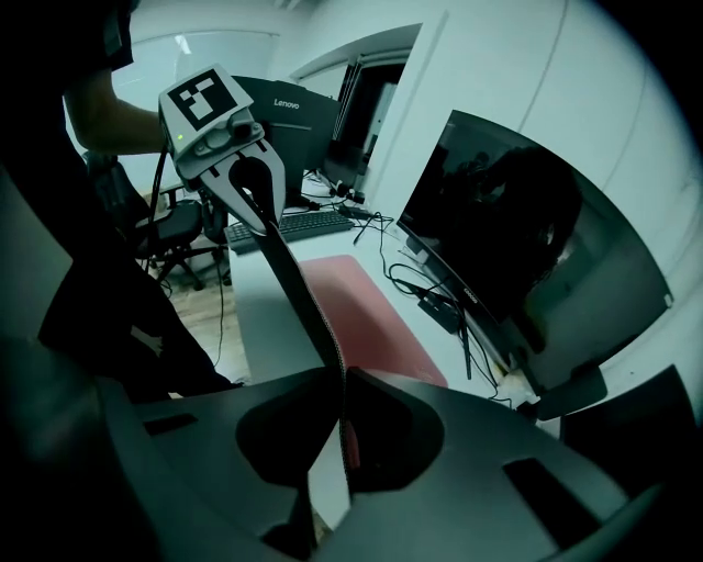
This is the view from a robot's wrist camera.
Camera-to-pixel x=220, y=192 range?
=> 13.6 cm
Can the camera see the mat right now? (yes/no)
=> Yes
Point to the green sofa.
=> No green sofa in this image
